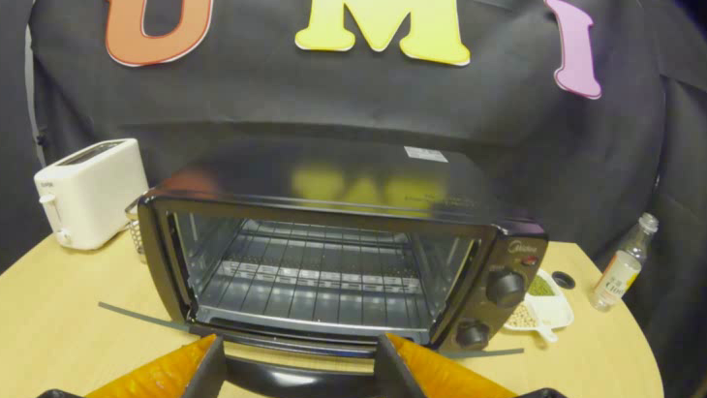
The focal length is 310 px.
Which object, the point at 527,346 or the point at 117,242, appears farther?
the point at 117,242

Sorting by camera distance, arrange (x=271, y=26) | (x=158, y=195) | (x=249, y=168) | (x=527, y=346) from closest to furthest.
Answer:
(x=158, y=195), (x=249, y=168), (x=527, y=346), (x=271, y=26)

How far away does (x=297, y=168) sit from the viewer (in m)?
0.288

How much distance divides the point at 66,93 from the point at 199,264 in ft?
2.360

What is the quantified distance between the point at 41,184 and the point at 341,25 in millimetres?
628

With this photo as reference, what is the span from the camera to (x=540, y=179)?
2.102 ft

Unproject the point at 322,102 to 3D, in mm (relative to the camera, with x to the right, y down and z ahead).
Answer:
(-52, -213, 568)

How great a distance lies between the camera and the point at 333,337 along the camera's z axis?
11.21 inches

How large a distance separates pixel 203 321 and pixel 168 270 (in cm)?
8.8

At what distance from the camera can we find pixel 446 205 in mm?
238

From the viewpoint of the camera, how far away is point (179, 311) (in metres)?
0.257

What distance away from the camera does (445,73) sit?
0.550 meters

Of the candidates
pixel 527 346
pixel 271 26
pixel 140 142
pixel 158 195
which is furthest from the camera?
pixel 140 142

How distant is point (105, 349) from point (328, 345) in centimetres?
26.6

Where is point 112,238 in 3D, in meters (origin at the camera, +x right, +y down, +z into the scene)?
(-0.429, 0.075, 0.434)

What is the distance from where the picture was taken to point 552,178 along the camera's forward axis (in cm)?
63.8

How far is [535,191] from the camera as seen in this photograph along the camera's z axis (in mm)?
653

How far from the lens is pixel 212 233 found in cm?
31.1

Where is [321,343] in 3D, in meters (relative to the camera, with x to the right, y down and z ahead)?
(-0.028, 0.167, 0.283)

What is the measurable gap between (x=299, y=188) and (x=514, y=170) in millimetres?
568

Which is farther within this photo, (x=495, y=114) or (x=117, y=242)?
(x=495, y=114)

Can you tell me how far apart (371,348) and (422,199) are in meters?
0.180

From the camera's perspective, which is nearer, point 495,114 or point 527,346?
point 527,346
